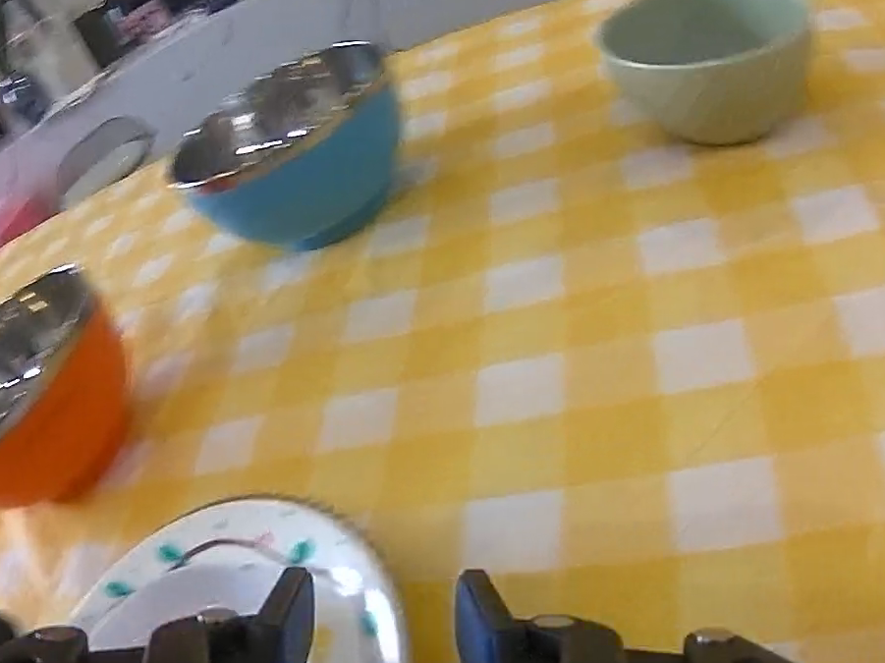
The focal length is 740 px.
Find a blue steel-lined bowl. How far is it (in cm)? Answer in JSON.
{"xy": [295, 164], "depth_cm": 29.8}
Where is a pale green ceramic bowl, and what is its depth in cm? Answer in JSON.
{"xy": [720, 88], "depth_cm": 23.0}
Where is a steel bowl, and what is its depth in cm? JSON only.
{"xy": [22, 420], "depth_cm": 26.5}
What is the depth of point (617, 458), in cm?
20.5
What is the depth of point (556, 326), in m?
0.250
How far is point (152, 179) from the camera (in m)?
0.569
